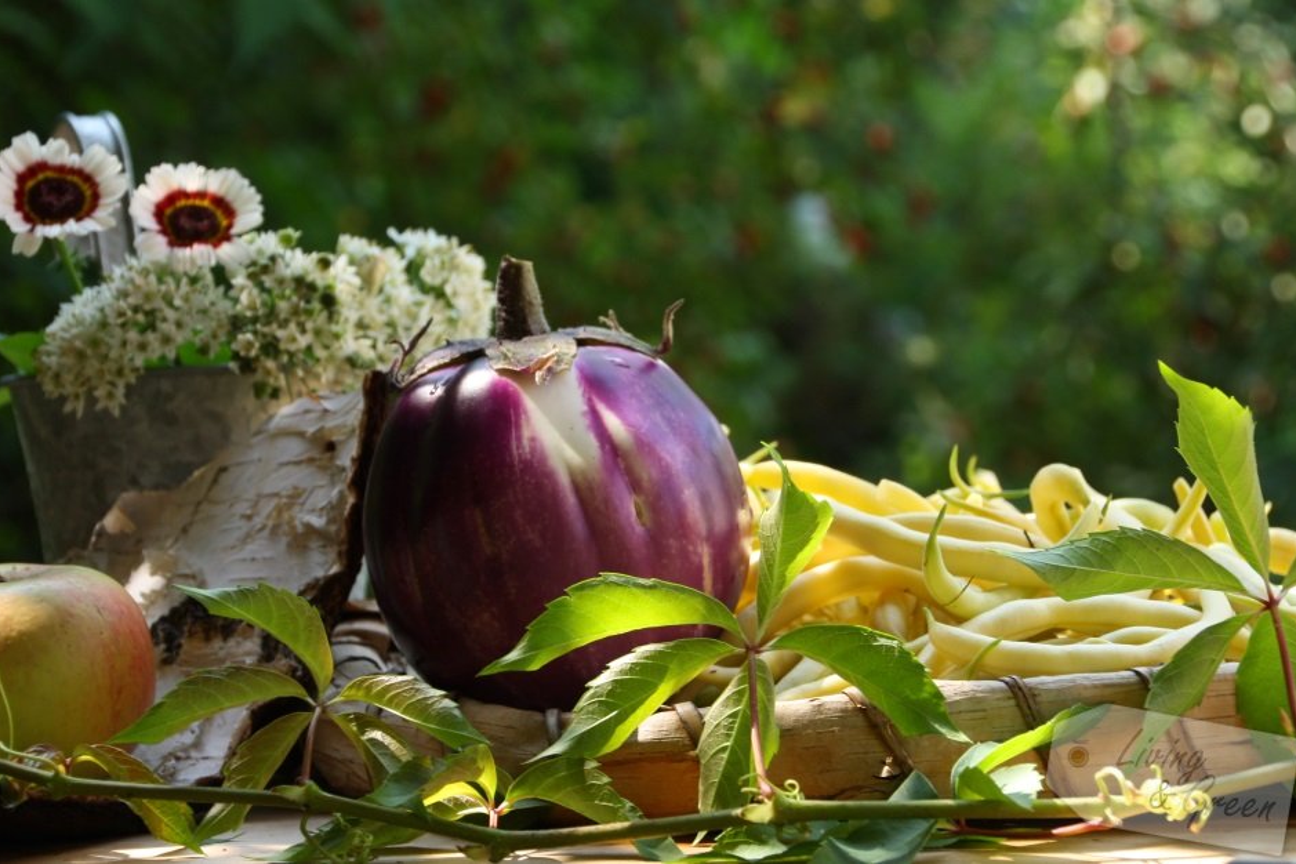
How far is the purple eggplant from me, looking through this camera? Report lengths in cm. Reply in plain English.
Roughly 63.1 cm.
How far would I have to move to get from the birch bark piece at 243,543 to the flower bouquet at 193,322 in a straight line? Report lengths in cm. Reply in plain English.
Just about 7.6 cm.
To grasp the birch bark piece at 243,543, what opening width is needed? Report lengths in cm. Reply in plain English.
About 7.0 cm, judging by the image.
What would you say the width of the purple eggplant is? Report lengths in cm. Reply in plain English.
That'd be about 9.6 cm.
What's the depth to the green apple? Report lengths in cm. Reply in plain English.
Maybe 62.8 cm.
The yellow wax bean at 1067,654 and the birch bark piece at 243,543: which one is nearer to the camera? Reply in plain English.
The closer one is the yellow wax bean.
